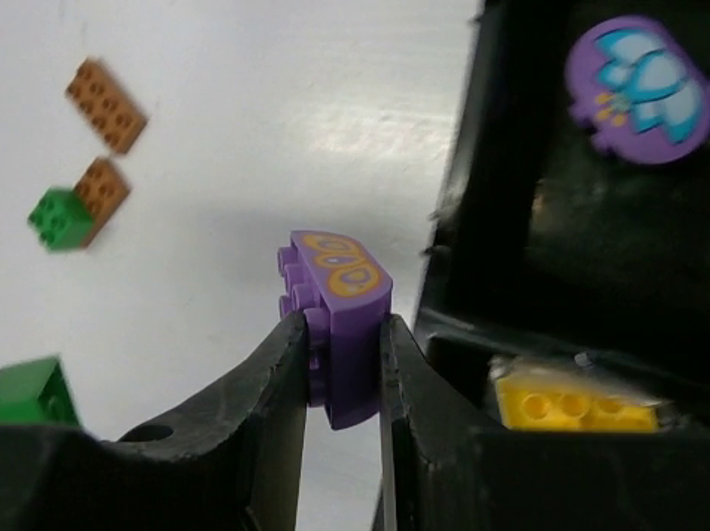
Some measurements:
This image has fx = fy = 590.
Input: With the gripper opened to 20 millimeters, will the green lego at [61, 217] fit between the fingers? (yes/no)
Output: No
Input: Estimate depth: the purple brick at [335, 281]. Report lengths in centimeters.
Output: Depth: 14.9 centimeters.
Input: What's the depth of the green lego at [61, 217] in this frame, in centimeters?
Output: Maybe 38.0 centimeters.
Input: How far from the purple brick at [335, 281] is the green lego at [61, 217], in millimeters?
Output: About 302 millimeters, straight-line.
